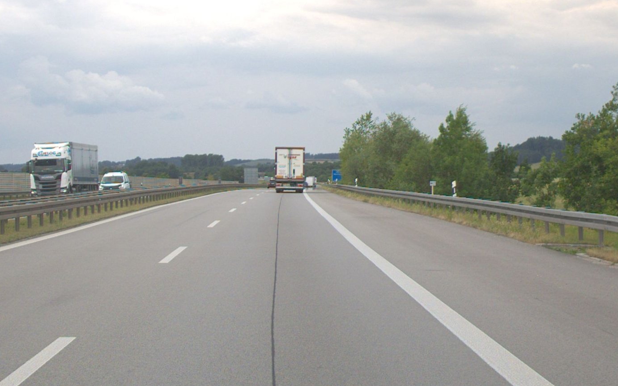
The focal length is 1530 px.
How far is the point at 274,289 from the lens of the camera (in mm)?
19576

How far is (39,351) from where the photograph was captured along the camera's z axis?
41.6 ft

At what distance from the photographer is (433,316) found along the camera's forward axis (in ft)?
53.5

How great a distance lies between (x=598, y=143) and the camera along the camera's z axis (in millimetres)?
43953

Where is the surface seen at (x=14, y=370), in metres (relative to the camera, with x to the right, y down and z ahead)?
(-2.24, 1.33, 11.59)

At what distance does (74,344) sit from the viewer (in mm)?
13296

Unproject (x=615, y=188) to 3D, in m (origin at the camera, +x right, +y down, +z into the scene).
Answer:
(8.40, -0.11, 42.28)

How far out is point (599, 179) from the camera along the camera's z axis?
43.8m

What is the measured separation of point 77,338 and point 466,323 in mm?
4146

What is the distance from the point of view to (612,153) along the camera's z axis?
142 ft

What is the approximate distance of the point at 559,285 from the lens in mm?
21112

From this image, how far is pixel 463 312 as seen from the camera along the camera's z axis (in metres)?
16.8

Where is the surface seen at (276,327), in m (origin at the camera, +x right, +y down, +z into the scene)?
(-0.32, 1.30, 14.98)
